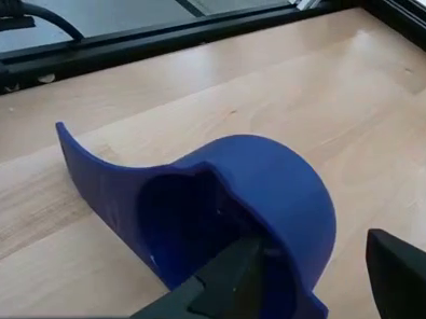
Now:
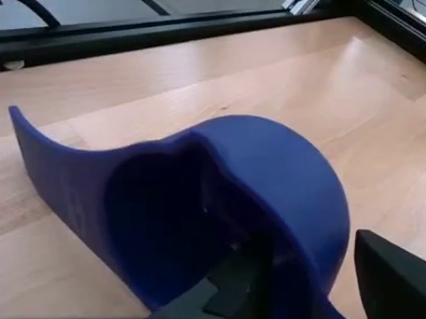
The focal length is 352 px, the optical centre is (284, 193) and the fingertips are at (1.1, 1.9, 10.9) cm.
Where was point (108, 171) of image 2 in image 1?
[138, 187]
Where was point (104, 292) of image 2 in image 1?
[136, 278]
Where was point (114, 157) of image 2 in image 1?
[142, 176]
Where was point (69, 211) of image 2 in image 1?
[107, 211]
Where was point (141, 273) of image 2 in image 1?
[166, 263]
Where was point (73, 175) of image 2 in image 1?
[111, 188]
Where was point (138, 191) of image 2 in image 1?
[163, 200]
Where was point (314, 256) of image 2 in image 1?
[298, 255]
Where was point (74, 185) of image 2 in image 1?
[111, 194]
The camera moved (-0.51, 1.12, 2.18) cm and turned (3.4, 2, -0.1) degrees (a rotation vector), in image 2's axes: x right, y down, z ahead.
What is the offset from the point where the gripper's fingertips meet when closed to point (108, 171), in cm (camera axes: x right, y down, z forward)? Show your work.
Same point in image 1: (138, 187)
Lens distortion: small
Without the rotation = (138, 187) rotated by (-3.4, -2, 0.1) degrees = (123, 208)
Disparity in y = 208 - 171 = 37 px
Pixels from centre = 208 - 193 = 15 px
Depth = (focal length * move down - pixels from centre * move ahead) / disparity = (352 * 1.12 - 15 * 2.18) / 37 = (394.24 - 32.7) / 37 = 361.54 / 37 = 9.8 cm
Right of the camera = (x - centre x) * depth / focal length = (108 - 284) * 9.8 / 352 = -4.9 cm
Down from the camera = (y - centre y) * depth / focal length = (171 - 193) * 9.8 / 352 = -0.6 cm
From the fingertips = (right, down, depth) - fingertips = (-4.9, -0.6, 9.8) - (1.1, 1.9, 10.9) = (-6.0, -2.5, -1.1) cm
Would the fingertips close on that exact spot? no
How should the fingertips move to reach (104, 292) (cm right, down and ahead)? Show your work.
Same point in image 1: (136, 278)
Lens distortion: small
Without the rotation = (136, 278) rotated by (-3.4, -2, 0.1) degrees = (119, 302)
Disparity in x = 119 - 104 = 15 px
Pixels from centre = 119 - 284 = -165 px
Depth = (focal length * move right - pixels from centre * move ahead) / disparity = (352 * (-0.51) - (-165) * 2.18) / 15 = (-179.52 - (-359.7)) / 15 = 180.18 / 15 = 12.0 cm
Right of the camera = (x - centre x) * depth / focal length = (104 - 284) * 12.0 / 352 = -6.1 cm
Down from the camera = (y - centre y) * depth / focal length = (292 - 193) * 12.0 / 352 = 3.4 cm
From the fingertips = (right, down, depth) - fingertips = (-6.1, 3.4, 12.0) - (1.1, 1.9, 10.9) = (-7.2, 1.5, 1.1) cm
Would the fingertips close on that exact spot? no
